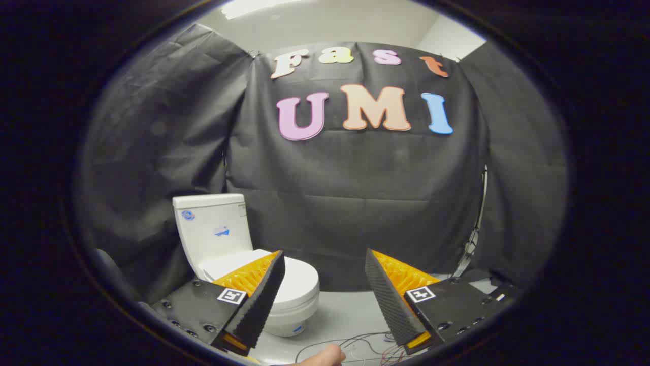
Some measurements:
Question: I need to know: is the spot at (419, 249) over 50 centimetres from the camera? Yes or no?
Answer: Yes

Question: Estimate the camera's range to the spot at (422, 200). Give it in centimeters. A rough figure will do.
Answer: Approx. 65 centimetres

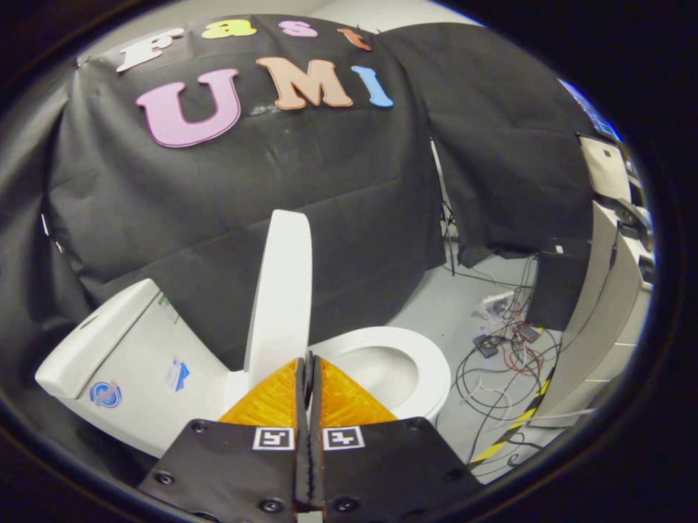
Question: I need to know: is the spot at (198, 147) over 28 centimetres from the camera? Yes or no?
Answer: Yes

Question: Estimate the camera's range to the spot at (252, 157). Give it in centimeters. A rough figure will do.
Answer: Approx. 58 centimetres

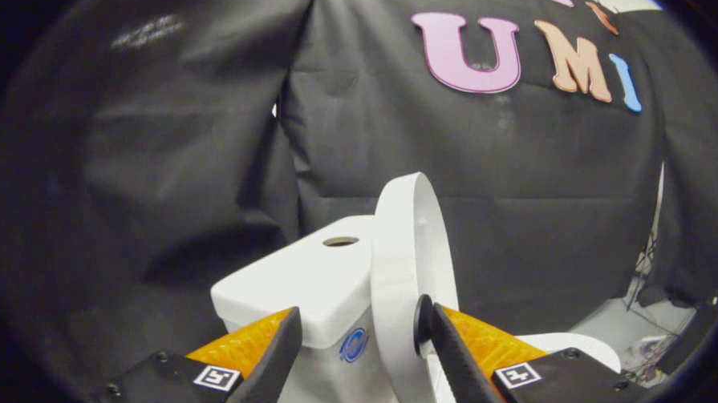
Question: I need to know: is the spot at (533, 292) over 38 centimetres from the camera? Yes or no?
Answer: Yes

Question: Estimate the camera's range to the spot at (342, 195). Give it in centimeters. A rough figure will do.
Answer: Approx. 65 centimetres

